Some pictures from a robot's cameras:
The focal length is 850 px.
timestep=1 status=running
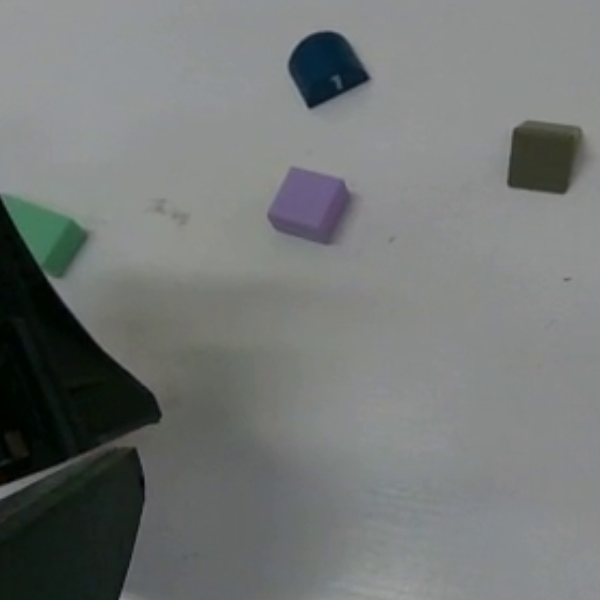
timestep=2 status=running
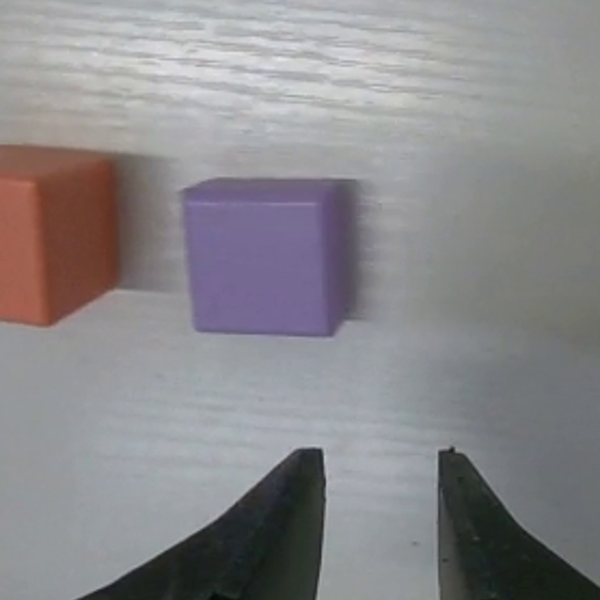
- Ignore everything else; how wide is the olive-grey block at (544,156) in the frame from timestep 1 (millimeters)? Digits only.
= 31
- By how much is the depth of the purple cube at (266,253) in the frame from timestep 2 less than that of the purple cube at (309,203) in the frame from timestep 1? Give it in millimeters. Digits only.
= 240
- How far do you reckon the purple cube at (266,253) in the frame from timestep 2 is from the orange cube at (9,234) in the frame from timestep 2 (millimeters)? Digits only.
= 48
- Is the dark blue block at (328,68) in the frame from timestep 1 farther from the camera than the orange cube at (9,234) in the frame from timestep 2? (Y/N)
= Y
